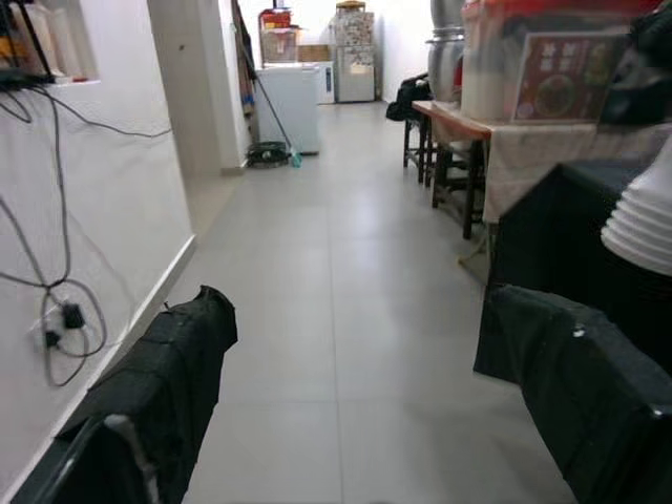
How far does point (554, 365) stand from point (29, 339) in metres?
1.137

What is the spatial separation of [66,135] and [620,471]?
1.296m

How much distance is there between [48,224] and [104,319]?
1.140ft

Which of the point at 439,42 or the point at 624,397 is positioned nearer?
the point at 624,397

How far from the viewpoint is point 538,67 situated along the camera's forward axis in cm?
91.6

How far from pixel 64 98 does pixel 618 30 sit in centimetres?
128.2

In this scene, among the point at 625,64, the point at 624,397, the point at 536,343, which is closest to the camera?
the point at 624,397

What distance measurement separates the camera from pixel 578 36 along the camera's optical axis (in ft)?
2.903

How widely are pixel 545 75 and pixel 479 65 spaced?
159 mm

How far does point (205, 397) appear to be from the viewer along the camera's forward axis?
0.283 ft

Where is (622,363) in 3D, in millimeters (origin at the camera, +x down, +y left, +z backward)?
(18, -44, -67)

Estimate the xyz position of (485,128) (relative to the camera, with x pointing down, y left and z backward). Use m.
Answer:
(-0.272, -0.326, -0.954)

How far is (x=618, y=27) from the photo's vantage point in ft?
2.876

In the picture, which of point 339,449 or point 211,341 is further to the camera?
point 339,449

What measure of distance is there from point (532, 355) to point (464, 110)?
45.76 inches

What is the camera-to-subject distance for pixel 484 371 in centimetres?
89.7

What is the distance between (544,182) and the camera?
0.676 m

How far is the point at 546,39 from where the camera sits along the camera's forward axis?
89.2cm

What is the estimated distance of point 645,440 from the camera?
0.201 ft

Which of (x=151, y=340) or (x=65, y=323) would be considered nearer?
(x=151, y=340)

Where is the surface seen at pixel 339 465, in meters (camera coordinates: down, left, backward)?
(0.491, -0.002, -0.978)

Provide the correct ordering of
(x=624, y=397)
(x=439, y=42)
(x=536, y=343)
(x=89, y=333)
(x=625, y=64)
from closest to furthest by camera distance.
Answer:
(x=624, y=397) < (x=536, y=343) < (x=625, y=64) < (x=89, y=333) < (x=439, y=42)

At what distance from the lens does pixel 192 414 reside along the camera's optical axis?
7.9cm
